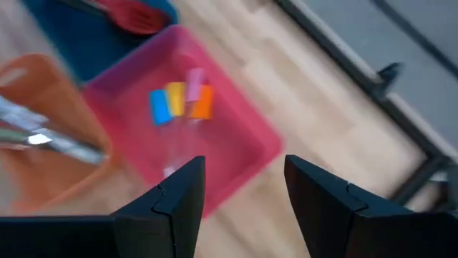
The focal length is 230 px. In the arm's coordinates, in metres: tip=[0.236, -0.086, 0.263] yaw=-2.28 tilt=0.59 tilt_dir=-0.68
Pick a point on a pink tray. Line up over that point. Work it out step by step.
Pink tray: at (236, 140)
Going straight down, the gripper lands at: (237, 176)
Gap right in the picture ≈ -0.001 m
Gap up in the picture ≈ 0.060 m
Picture right, in the arm's axes = (cos(yaw), sin(yaw)) = (cos(-2.28), sin(-2.28)) = (-0.651, -0.759)
Picture up, in the arm's axes = (-sin(yaw), cos(yaw)) = (0.759, -0.651)
Move = gap right × picture right + gap up × picture up = -0.001 × (-0.651, -0.759) + 0.060 × (0.759, -0.651) = (0.046, -0.038) m
Goal = tip + move = (0.236, -0.086) + (0.046, -0.038) = (0.282, -0.124) m
Distance to move = √(0.046² + (-0.038)²) = 0.060 m
Already lined up (within 0.02 m)? 0.060 ≥ 0.02, so no
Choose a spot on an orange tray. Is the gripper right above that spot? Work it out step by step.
Orange tray: at (51, 176)
Going straight down, the gripper lands at: (237, 176)
Gap right in the picture ≈ -0.294 m
Gap up in the picture ≈ -0.003 m
Picture right, in the arm's axes = (cos(yaw), sin(yaw)) = (cos(-2.28), sin(-2.28)) = (-0.651, -0.759)
Picture up, in the arm's axes = (-sin(yaw), cos(yaw)) = (0.759, -0.651)
Move = gap right × picture right + gap up × picture up = -0.294 × (-0.651, -0.759) + (-0.003) × (0.759, -0.651) = (0.189, 0.225) m
Goal = tip + move = (0.236, -0.086) + (0.189, 0.225) = (0.425, 0.139) m
Distance to move = √(0.189² + 0.225²) = 0.294 m
Lined up (within 0.02 m)? 0.294 ≥ 0.02, so no
